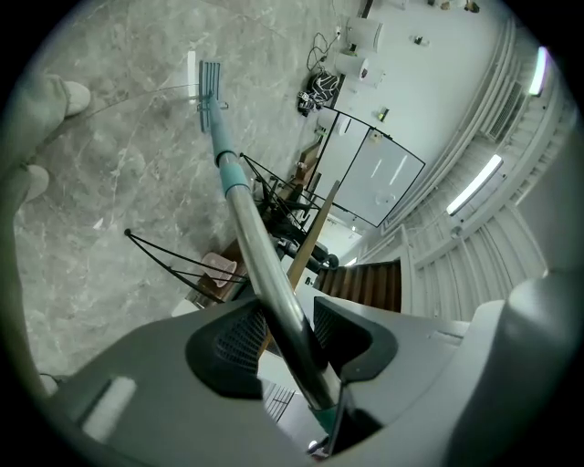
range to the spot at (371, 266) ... 283cm
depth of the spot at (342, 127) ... 194cm
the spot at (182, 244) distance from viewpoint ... 80cm
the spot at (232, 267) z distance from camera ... 122cm
